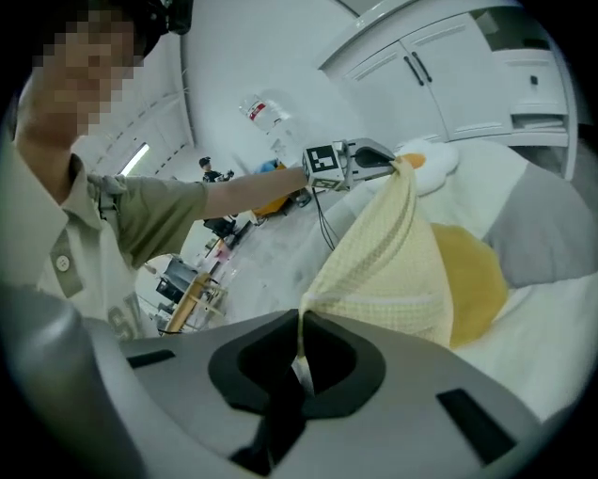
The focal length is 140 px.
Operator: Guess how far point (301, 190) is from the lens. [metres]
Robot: 1.73 m.
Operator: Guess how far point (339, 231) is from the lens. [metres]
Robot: 0.51 m.
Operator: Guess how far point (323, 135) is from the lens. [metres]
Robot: 1.19 m.
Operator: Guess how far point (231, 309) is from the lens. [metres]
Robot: 1.36 m.
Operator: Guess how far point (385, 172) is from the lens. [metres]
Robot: 0.25 m.
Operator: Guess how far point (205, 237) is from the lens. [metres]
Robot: 3.53 m.
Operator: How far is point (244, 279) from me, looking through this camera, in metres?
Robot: 1.59 m.
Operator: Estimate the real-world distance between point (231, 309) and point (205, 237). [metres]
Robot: 2.97 m.
